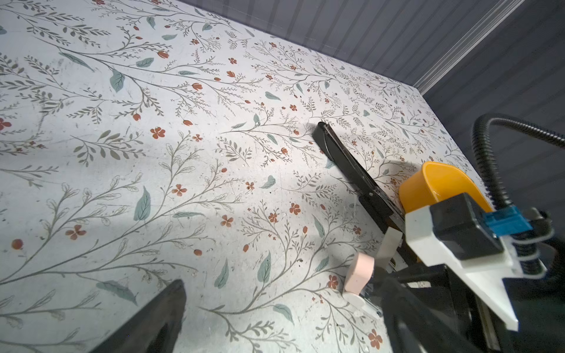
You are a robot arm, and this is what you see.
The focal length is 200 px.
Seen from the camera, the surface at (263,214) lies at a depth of 25.2 cm.
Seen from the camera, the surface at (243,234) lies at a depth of 22.9 cm.
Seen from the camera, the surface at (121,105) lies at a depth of 24.5 cm.
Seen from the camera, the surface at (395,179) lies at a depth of 40.9 cm.
